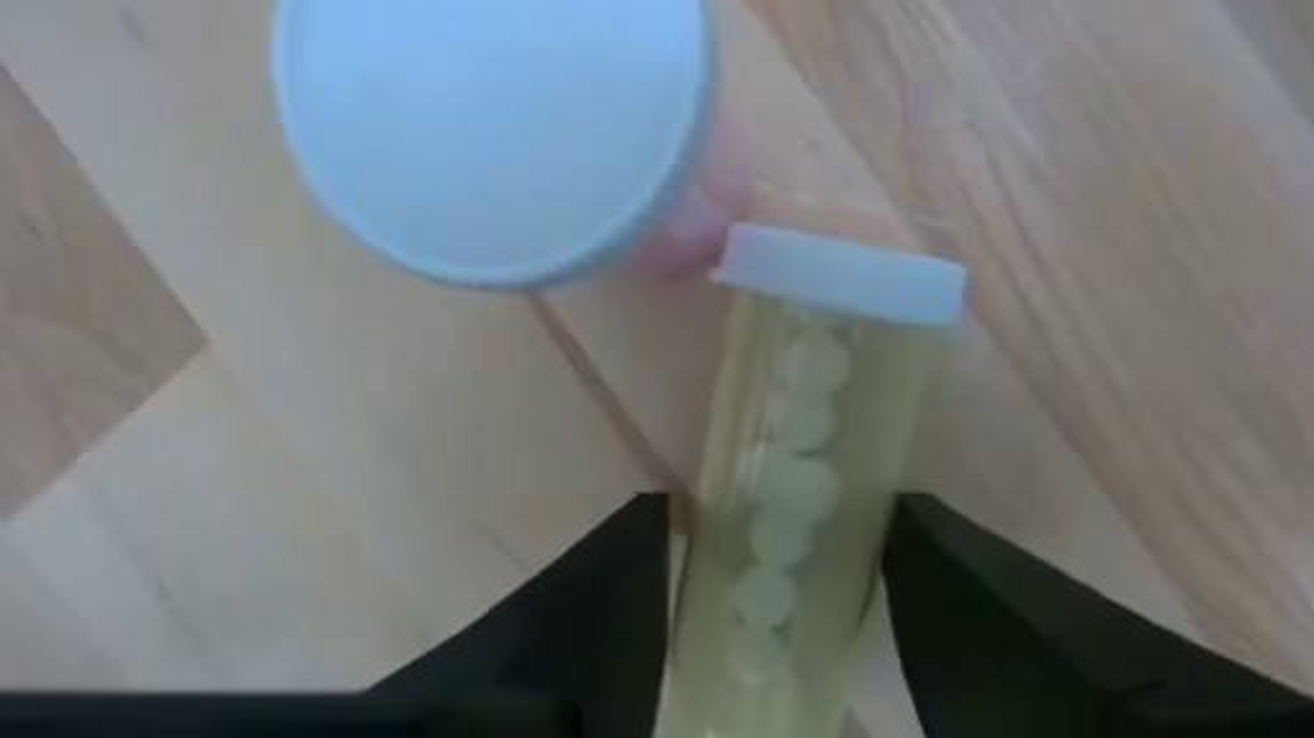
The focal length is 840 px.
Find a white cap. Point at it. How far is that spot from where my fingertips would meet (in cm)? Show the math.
Where the fingertips would meet: at (782, 525), depth ~ 10.9 cm
White cap: at (492, 42), depth ~ 4.2 cm
Forward = object depth - fingertip depth = 4.2 - 10.9 = -6.7 cm
Right of the fingertips ~ -2.1 cm
Down from the fingertips ~ -3.6 cm
Total distance = sqrt(forward**2 + right**2 + down**2) = sqrt((-6.7)**2 + (-2.1)**2 + (-3.6)**2) = 7.9 cm
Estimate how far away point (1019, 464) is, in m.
0.100
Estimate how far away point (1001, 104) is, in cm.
9.6
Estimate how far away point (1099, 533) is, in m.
0.100
